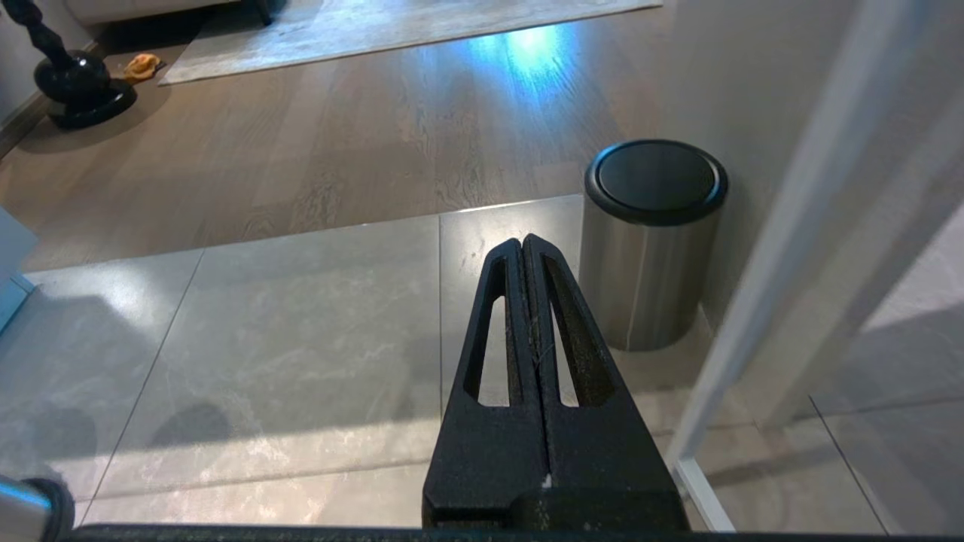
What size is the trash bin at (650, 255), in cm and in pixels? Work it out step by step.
Physical size ≈ 34.5 cm
Opposite edges: (644, 349), (659, 140)
Apparent size = √((659 − 644)² + (349 − 140)²) = 210 px
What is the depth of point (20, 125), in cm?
162.7
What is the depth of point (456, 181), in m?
1.194
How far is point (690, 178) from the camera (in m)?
0.686
